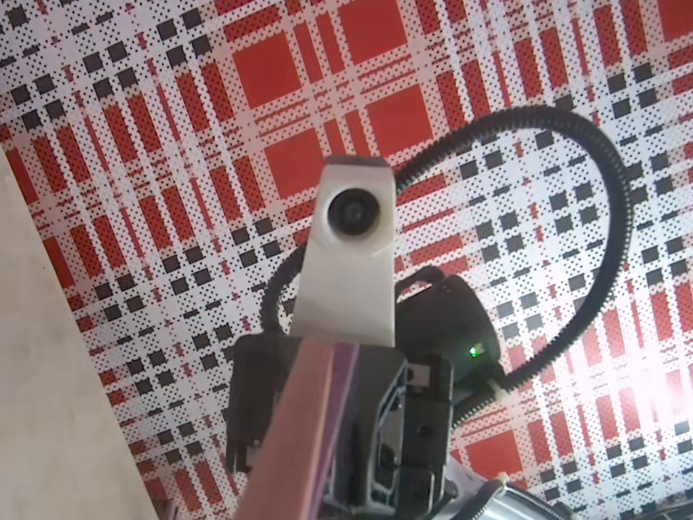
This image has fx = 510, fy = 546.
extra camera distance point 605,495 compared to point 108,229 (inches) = 7.4
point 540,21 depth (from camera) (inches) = 28.6
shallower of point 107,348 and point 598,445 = point 107,348
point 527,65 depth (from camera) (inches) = 28.7
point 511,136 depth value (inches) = 29.0
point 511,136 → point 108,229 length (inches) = 21.2
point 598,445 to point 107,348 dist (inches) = 28.6
